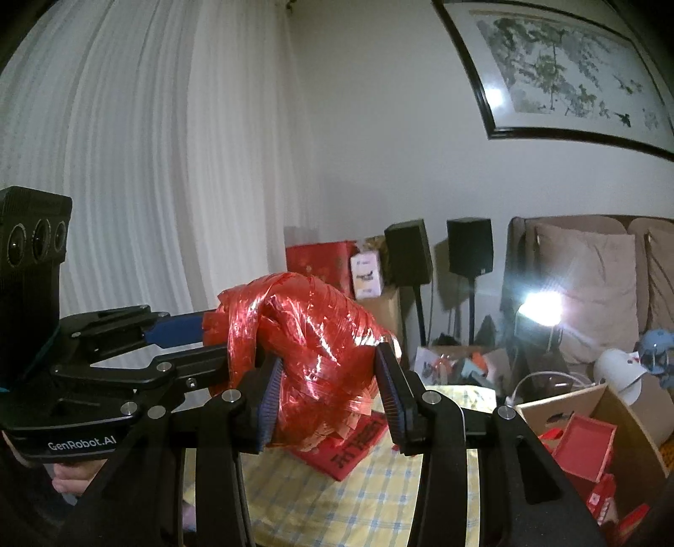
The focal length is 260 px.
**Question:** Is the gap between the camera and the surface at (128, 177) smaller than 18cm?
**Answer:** no

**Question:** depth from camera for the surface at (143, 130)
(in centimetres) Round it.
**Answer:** 45cm

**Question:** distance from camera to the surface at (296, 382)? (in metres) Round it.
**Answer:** 0.10m

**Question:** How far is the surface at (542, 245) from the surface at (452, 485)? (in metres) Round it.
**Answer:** 1.04m

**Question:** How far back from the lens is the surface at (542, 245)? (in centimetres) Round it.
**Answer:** 73cm

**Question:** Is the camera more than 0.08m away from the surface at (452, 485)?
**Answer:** no

